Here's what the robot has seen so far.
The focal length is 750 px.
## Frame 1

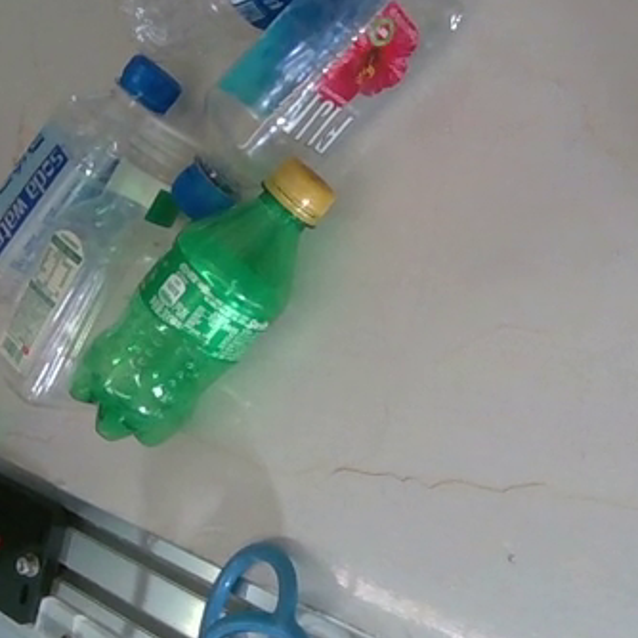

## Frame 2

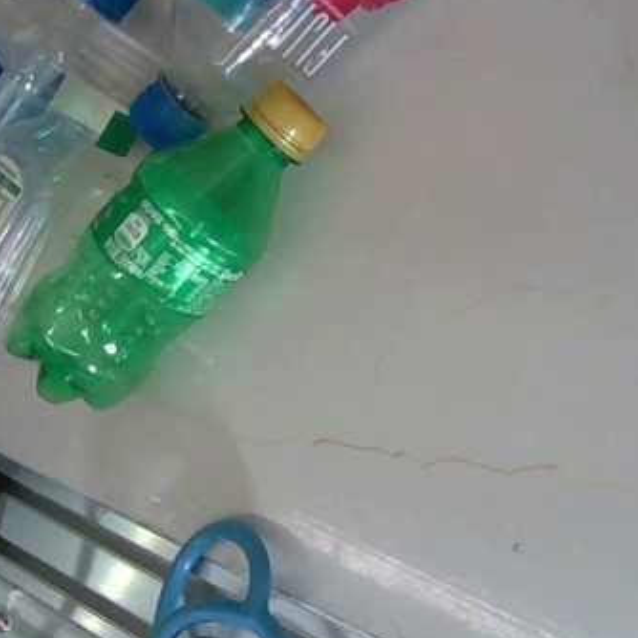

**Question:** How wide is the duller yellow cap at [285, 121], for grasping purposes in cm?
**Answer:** 2.0

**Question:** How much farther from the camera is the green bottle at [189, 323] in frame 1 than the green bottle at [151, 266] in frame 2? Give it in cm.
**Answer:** 5.2

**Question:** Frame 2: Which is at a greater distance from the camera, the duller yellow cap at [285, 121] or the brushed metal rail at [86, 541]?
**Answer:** brushed metal rail

